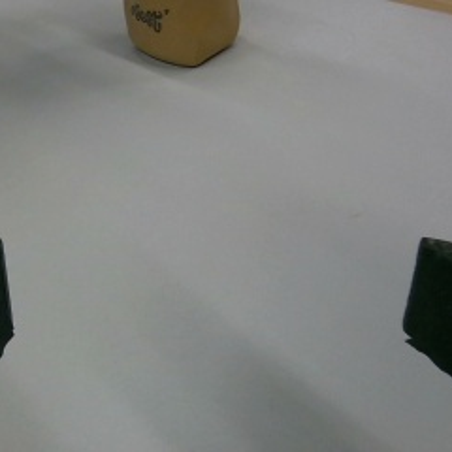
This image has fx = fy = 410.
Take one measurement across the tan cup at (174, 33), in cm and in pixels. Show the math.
Physical size ≈ 7.7 cm
Edges: (129, 33), (236, 33)
Apparent size = 236 - 129 = 107 px
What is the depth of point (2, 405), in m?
0.145
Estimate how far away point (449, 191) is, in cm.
19.0
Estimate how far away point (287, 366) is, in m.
0.144
